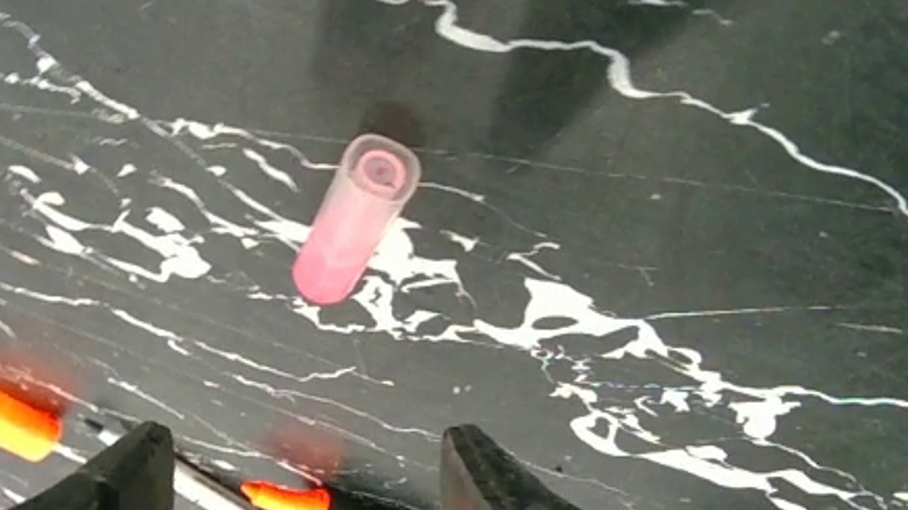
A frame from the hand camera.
**Imagine the robot picked up the orange cap near (3, 421) and placed it at the pink pen cap near (376, 183). Would it have moved the object closer to the camera or farther from the camera?**
Closer.

**Find the pink pen cap near (376, 183) in the image. Is the orange cap near (3, 421) to the right or left of it?**
Left.

**I need the image direction: is the pink pen cap near (376, 183) up or down from the orange cap near (3, 421) in this shot?**
Up.

